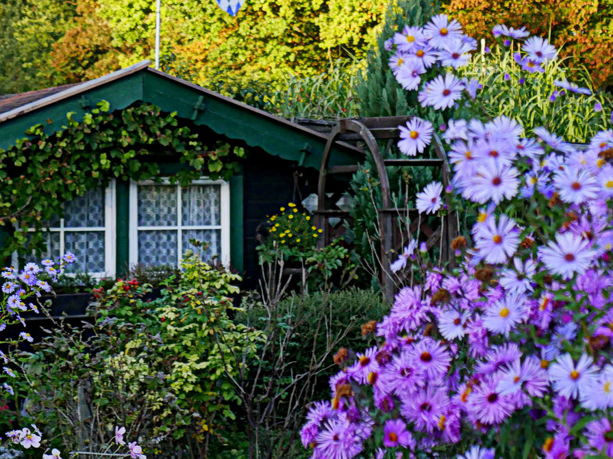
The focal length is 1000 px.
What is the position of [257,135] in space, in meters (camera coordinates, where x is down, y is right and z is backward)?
(-0.87, -0.46, -9.29)

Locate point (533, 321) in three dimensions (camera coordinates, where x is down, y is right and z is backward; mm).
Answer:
(211, 521, -2309)

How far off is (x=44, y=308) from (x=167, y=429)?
1.41 m

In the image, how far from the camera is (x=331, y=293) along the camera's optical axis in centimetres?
817

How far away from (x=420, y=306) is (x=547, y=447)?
70cm

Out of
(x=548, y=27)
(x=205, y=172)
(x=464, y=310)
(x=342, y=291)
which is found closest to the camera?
(x=464, y=310)

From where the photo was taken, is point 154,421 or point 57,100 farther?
point 57,100

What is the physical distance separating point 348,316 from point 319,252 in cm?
212

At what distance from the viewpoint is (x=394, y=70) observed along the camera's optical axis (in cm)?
300

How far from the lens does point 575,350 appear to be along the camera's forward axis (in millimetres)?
2169

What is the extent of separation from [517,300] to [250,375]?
4886 millimetres

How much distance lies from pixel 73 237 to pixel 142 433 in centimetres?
323

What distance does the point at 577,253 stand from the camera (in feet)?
7.21

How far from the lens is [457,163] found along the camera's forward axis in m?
2.58

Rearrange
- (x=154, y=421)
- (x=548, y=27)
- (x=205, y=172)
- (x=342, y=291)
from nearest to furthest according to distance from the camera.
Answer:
(x=154, y=421) < (x=342, y=291) < (x=205, y=172) < (x=548, y=27)

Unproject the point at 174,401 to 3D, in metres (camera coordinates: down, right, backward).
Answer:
(1.05, -0.81, -6.16)

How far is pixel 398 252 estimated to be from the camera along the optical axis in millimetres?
8165

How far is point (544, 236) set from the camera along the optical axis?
2407 millimetres

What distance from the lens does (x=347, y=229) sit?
9883 mm

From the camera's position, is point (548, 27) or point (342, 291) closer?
point (342, 291)

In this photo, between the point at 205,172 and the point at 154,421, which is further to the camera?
the point at 205,172

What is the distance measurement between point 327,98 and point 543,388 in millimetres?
11188

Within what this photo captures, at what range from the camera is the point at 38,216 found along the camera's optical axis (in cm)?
852
